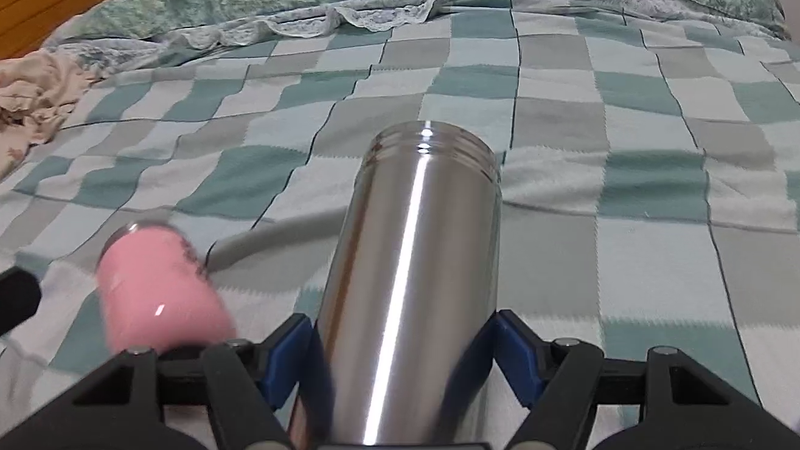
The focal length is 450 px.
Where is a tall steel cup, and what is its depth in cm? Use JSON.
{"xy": [409, 297], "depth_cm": 12.0}
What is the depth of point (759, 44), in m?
0.566
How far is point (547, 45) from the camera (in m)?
0.596
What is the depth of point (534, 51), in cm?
59.0
